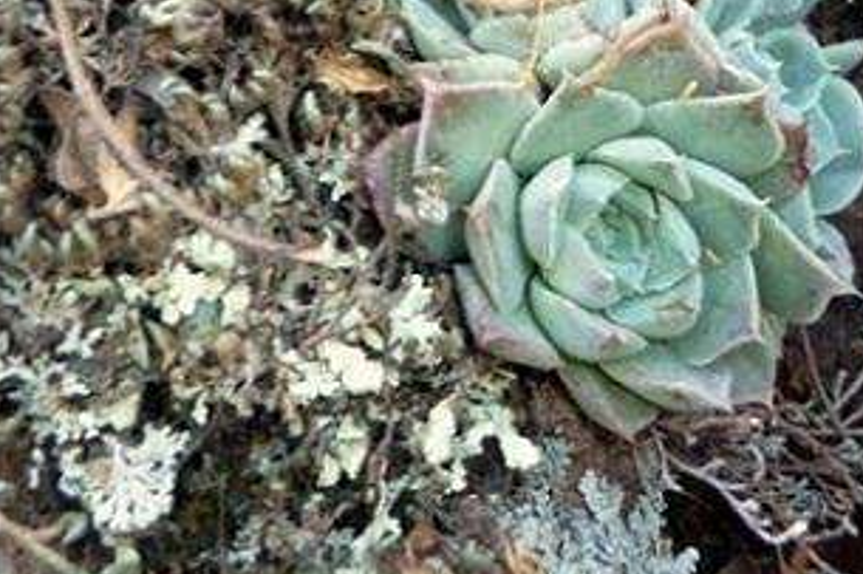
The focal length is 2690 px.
Measured side to side, is the succulent plant @ (621, 216) larger than 200 millimeters?
Answer:
No
Depth of the dried twig @ (91, 91) from the viewer? Tell me briefly.
Answer:
I'd estimate 452 millimeters.
